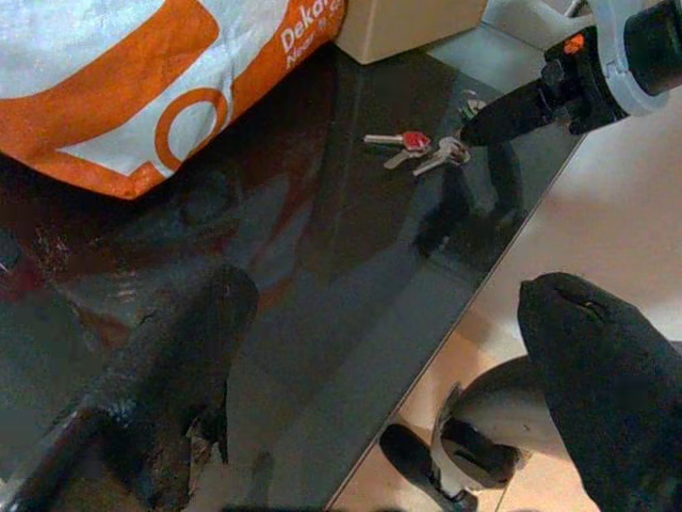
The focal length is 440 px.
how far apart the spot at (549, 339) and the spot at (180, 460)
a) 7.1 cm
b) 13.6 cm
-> a
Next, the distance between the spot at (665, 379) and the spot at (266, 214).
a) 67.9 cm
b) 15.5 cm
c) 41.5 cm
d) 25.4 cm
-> d
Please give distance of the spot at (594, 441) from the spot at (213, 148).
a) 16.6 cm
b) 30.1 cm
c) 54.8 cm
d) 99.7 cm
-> b
